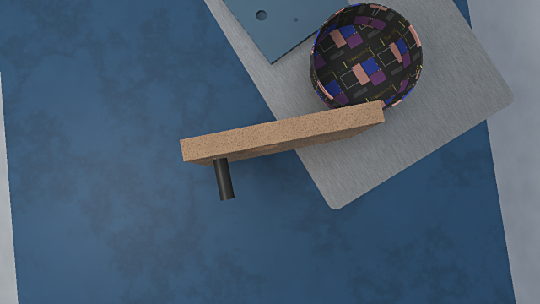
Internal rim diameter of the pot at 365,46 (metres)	0.136 m
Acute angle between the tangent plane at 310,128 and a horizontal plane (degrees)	0°
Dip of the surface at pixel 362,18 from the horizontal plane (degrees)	85°
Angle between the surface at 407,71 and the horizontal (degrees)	84°
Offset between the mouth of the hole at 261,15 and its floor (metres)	0.008 m
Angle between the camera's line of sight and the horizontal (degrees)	86°
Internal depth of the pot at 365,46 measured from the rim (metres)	0.057 m
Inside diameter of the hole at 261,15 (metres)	0.016 m
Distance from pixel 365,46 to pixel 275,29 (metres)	0.129 m
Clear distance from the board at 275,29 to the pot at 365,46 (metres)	0.011 m
